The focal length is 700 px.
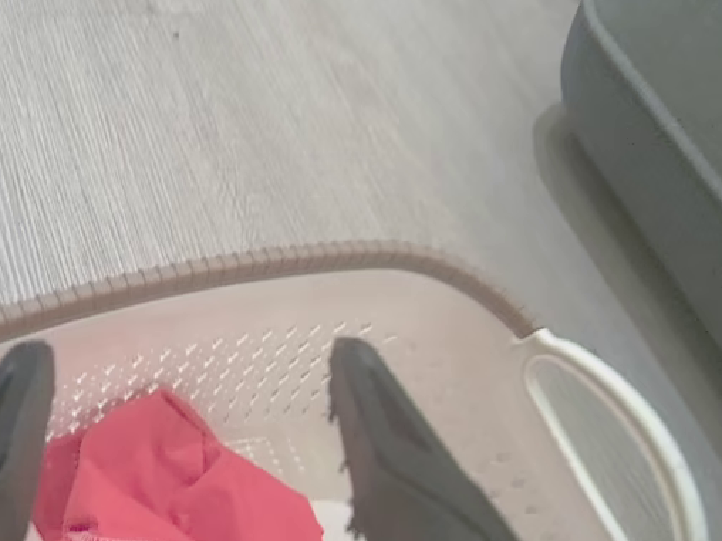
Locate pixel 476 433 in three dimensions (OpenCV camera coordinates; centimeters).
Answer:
(5.3, 7.9, 35.2)

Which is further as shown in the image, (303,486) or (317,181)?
(317,181)

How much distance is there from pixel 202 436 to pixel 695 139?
0.40 m

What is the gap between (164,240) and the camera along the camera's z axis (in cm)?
45.7

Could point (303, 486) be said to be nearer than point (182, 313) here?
No

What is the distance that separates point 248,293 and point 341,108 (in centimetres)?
34.5

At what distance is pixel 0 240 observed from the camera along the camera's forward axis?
40.5 centimetres

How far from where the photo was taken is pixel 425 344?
34.9 centimetres

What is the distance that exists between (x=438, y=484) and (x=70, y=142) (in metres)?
0.45

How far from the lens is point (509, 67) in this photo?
2.403ft

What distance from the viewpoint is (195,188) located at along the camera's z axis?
1.620 feet

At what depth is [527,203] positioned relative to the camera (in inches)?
24.91

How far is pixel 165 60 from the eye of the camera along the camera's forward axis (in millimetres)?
549

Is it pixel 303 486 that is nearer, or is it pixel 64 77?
pixel 303 486

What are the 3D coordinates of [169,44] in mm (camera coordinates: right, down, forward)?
(-159, -189, 562)

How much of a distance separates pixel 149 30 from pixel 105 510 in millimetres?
425

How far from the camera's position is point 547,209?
63.9 cm
